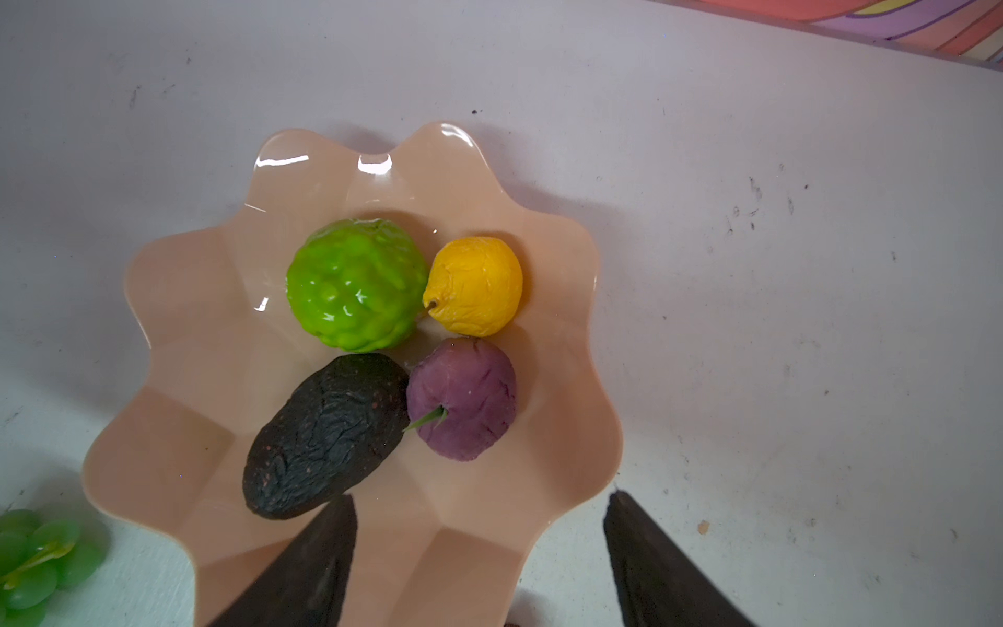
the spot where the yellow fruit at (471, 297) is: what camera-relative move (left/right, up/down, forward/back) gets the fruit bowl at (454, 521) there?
right: 0.9 centimeters; up: 10.9 centimeters; back: 1.1 centimeters
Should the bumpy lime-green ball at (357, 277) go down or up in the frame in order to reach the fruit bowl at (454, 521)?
down
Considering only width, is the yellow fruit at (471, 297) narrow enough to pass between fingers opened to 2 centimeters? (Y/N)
N
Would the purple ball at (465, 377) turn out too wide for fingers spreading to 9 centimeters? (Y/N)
N
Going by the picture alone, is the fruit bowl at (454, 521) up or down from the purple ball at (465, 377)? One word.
down
